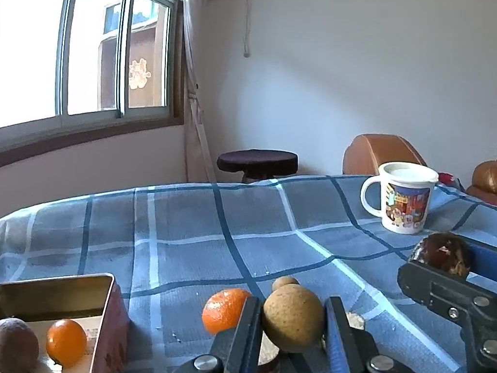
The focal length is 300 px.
Would pulling the tan round fruit at <293, 313> toward the cartoon-printed mug mean dragging it to the left in the image?
no
Taking image rows numbered from the bottom, is the row of the cartoon-printed mug minus the row of the tan round fruit at <293, 313> negative or positive?
positive
Which side of centre, left or right, is the only one the cartoon-printed mug is absent from?
left
If the camera's near clipping plane were pushed steadily outward, which of the cartoon-printed mug or the tan round fruit at <293, 313> would get clipped first?
the tan round fruit
Under the rule 'ignore the tan round fruit at <293, 313> unless it is the nearer of it and the cartoon-printed mug to the lens', is the tan round fruit at <293, 313> ignored?
no
